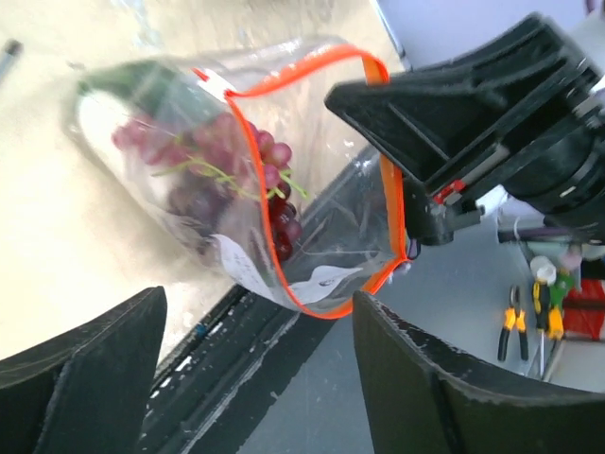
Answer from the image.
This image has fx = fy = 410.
- Give me the range from the camera to the point at x=552, y=250. Roughly is fine. Answer in a sentence.
- From the viewpoint of this photo, the point at x=552, y=250 is 83 cm away.
- Quick one: depth of the point at x=527, y=435? Roughly is fine. Answer in a sentence.
- The point at x=527, y=435 lies at roughly 5 cm from the camera.
- Which one is farther, camera-wise: the point at x=116, y=372 or the point at x=2, y=139? Answer in a sentence.
- For the point at x=116, y=372 versus the point at x=2, y=139, the deeper object is the point at x=2, y=139.
- Which is the more faraway one, the point at x=26, y=78 or the point at x=119, y=355? Answer in a sentence.
- Seen from the camera, of the point at x=26, y=78 and the point at x=119, y=355 the further one is the point at x=26, y=78.
- Does the point at x=70, y=92 lie beyond 63 cm of the camera?
- no
